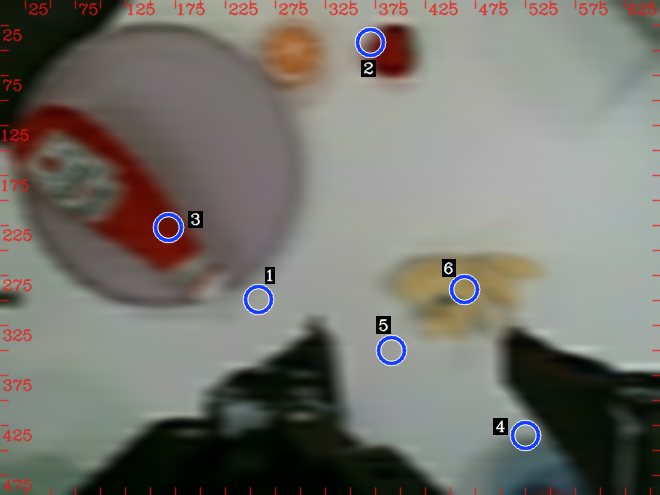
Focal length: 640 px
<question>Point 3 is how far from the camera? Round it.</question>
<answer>About 53cm.</answer>
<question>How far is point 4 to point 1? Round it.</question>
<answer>About 28cm.</answer>
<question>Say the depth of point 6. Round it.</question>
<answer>About 59cm.</answer>
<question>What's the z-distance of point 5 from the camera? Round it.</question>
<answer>About 59cm.</answer>
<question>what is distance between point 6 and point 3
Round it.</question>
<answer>About 27cm.</answer>
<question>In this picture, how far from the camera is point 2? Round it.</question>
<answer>About 59cm.</answer>
